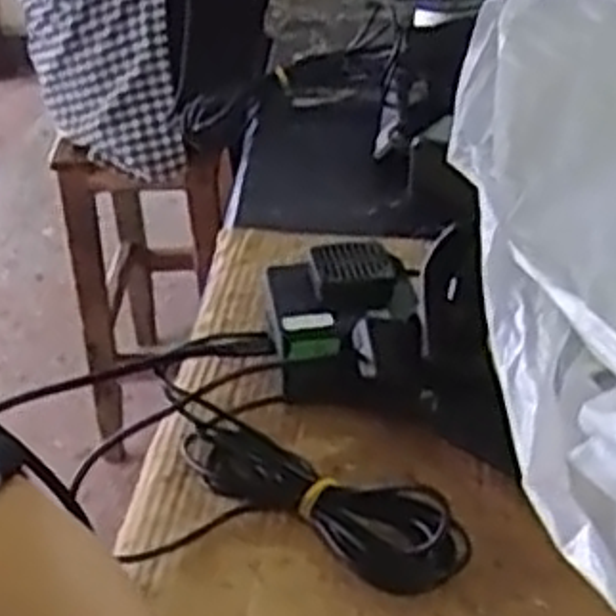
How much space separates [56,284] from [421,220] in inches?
58.26

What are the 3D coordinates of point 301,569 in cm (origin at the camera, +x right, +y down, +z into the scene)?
(-0.3, 11.6, 49.8)

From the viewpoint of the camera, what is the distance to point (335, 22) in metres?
1.033

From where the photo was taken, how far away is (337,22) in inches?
40.57

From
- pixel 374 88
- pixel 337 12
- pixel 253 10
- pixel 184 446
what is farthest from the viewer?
pixel 253 10

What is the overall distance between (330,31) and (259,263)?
0.366 metres

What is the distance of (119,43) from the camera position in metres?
1.333

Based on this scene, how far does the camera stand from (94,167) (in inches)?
55.17

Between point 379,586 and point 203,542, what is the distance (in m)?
0.083

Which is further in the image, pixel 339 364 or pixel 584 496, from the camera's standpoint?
pixel 339 364

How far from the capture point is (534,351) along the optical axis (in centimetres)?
46.7

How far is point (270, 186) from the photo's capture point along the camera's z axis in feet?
2.726

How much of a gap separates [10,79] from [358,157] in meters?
2.203

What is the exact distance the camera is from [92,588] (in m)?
0.338

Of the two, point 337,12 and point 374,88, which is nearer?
point 374,88

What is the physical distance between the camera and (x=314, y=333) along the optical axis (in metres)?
0.581

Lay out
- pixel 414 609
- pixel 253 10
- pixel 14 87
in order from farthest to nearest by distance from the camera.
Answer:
pixel 14 87, pixel 253 10, pixel 414 609

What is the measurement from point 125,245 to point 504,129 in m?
1.320

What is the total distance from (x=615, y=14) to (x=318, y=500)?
0.249 meters

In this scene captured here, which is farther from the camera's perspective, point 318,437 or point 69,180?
point 69,180

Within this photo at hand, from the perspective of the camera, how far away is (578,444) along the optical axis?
0.427 metres

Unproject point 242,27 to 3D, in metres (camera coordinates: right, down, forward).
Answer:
(-0.076, -0.322, 1.323)

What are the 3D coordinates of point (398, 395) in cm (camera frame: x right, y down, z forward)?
(4.6, 4.4, 57.5)
